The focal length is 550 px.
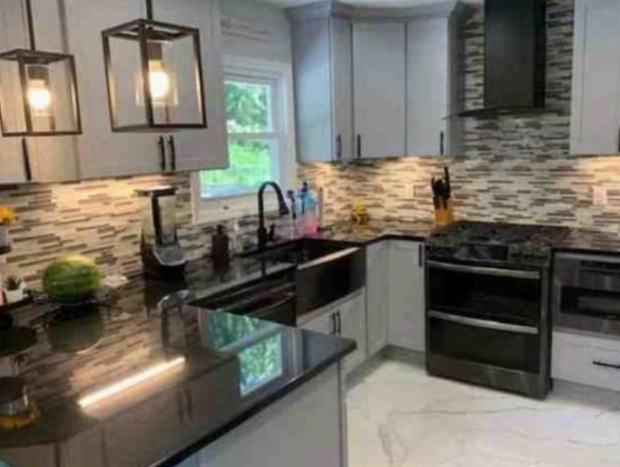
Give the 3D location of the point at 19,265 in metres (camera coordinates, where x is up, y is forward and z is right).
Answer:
(-0.14, 2.40, -1.25)

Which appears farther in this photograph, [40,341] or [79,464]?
[40,341]

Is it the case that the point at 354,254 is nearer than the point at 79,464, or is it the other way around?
the point at 79,464

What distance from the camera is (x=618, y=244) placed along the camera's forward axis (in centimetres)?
314

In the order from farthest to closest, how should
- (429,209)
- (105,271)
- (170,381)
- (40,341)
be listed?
(429,209) → (105,271) → (40,341) → (170,381)

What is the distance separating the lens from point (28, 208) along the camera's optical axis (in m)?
2.42

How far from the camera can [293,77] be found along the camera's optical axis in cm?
383

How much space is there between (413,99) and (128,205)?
2.13 meters

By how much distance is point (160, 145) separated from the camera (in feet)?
8.55

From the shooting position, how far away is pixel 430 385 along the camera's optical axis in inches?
140

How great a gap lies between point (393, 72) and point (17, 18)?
2514 mm

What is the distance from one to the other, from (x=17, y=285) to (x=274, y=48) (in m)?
2.24

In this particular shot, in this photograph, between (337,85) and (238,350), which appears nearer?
(238,350)

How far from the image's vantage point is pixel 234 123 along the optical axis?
350 centimetres

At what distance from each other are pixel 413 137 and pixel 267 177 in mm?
1085

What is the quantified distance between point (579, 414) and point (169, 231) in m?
2.50

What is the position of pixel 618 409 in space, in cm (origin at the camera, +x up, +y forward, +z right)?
(-102, 314, 178)

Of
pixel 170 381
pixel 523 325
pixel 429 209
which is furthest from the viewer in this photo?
pixel 429 209

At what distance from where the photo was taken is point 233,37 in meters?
3.37

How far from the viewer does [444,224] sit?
13.2 ft

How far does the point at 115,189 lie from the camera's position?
9.11ft

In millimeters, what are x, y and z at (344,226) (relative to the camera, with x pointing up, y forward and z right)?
(55, 4190, 263)

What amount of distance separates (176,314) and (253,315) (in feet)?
1.89
